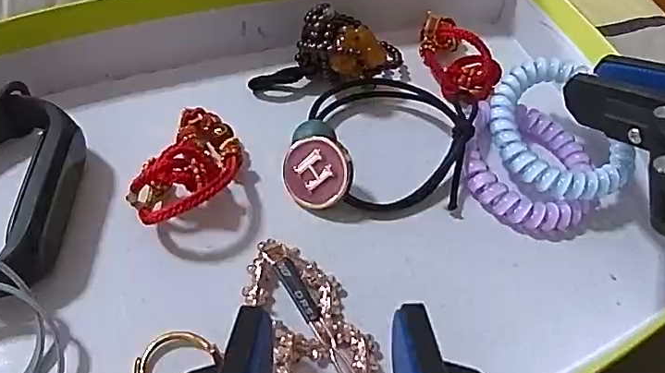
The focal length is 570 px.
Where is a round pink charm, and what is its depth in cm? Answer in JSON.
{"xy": [314, 169], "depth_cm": 16.1}
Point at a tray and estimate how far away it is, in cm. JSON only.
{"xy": [539, 315], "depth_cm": 15.5}
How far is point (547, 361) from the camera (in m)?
0.147
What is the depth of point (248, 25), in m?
0.193
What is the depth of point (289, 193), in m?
0.164
